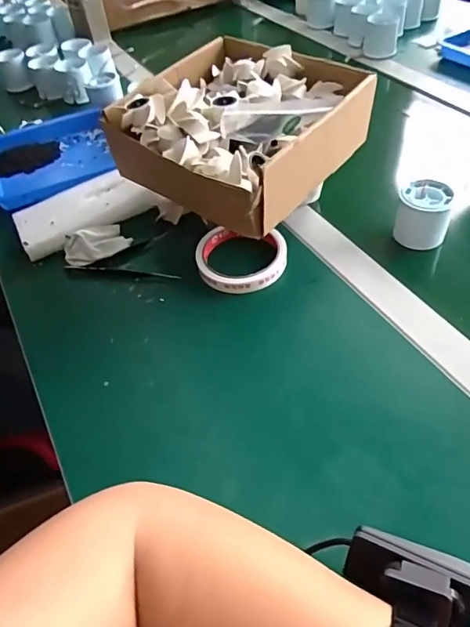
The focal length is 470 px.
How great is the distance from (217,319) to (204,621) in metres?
0.26

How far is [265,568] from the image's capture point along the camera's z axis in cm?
24.2

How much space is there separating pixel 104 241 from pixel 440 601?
0.43 metres

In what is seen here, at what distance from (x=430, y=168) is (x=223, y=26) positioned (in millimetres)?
749

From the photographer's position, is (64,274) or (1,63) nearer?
(64,274)

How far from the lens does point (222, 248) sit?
0.51 m

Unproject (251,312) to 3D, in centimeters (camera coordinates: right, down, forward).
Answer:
(1.5, -0.1, 44.8)

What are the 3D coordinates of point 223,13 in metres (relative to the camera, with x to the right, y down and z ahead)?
(-0.025, -0.667, 1.042)

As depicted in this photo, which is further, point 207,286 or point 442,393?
point 207,286

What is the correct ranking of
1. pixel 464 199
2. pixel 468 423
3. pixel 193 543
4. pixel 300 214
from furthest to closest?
pixel 464 199 → pixel 300 214 → pixel 468 423 → pixel 193 543

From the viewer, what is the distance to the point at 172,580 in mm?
236

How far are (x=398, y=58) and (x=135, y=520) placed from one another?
0.82 meters

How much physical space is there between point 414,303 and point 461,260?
639 mm

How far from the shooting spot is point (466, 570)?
0.848ft

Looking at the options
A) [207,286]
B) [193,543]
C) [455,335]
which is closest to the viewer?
[193,543]

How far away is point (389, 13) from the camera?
776 millimetres

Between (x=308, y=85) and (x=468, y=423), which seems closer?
(x=468, y=423)

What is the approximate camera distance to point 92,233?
51.4 cm

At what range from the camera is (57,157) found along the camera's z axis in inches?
25.74

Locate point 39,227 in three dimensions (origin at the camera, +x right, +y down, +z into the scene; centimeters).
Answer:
(-22.0, -9.6, 52.6)

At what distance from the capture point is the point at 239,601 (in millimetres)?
231

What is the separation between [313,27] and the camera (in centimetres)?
89.9

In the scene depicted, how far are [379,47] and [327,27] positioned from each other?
0.16m
